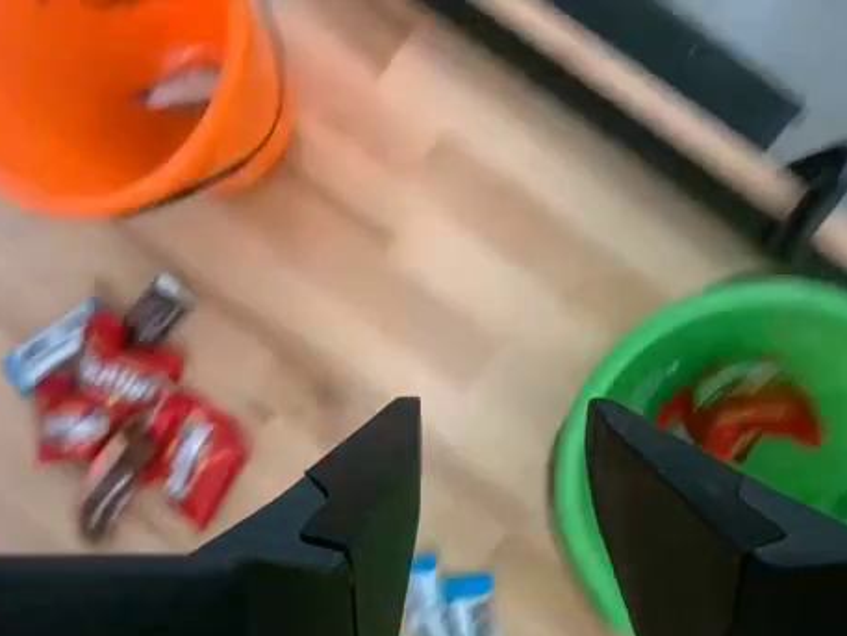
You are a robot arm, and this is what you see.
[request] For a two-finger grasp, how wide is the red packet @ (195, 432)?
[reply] 6.7 cm
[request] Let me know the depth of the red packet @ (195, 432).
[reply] 41.3 cm
